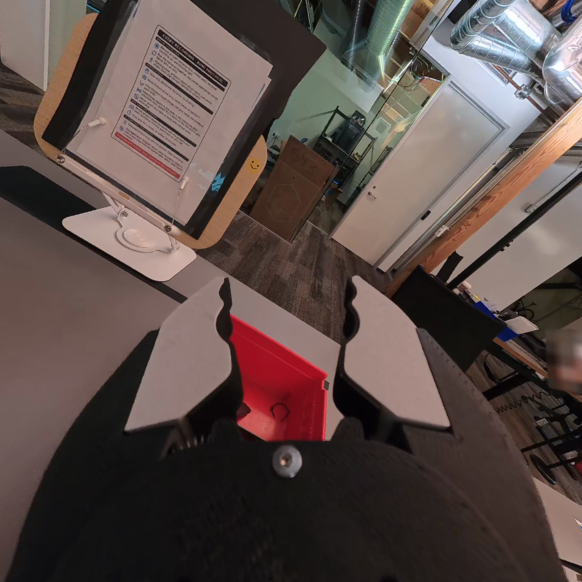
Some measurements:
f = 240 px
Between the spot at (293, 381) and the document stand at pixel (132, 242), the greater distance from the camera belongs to the document stand at pixel (132, 242).
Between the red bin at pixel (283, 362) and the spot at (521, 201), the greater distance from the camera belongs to the spot at (521, 201).
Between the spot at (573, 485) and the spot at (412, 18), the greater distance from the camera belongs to the spot at (412, 18).
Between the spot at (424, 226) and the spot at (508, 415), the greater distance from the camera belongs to the spot at (424, 226).
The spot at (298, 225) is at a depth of 9.3 ft.
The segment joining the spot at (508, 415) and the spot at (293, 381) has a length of 12.3 ft.
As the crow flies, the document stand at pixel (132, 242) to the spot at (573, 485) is 14.2 ft.
